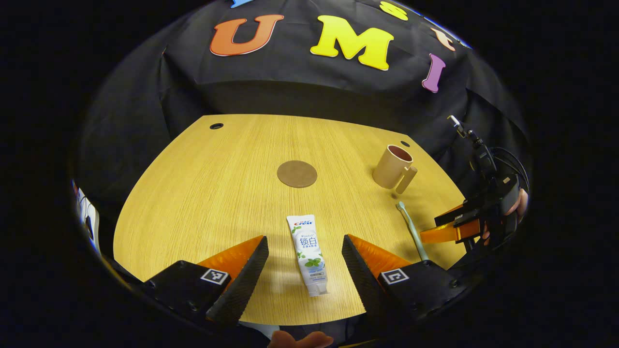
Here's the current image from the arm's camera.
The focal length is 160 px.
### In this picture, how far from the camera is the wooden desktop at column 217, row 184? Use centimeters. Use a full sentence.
The camera sees the wooden desktop at column 217, row 184 at a depth of 28.0cm.

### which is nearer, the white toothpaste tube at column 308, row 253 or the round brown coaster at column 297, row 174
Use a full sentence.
Of the white toothpaste tube at column 308, row 253 and the round brown coaster at column 297, row 174, nearest the camera position is the white toothpaste tube.

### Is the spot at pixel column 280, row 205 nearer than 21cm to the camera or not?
No

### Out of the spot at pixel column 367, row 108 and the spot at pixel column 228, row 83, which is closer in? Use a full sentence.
Of the spot at pixel column 367, row 108 and the spot at pixel column 228, row 83, the one in front from the camera's view is the spot at pixel column 228, row 83.

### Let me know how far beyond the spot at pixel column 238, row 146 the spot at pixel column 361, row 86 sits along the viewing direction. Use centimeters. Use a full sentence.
The difference in camera distance, the spot at pixel column 361, row 86 minus the spot at pixel column 238, row 146, is 9.7cm.

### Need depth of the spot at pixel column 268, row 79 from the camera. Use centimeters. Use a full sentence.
In camera coordinates, the spot at pixel column 268, row 79 has a depth of 43.4cm.

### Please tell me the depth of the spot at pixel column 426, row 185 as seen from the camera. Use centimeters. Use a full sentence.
The camera depth at the spot at pixel column 426, row 185 is 40.3cm.

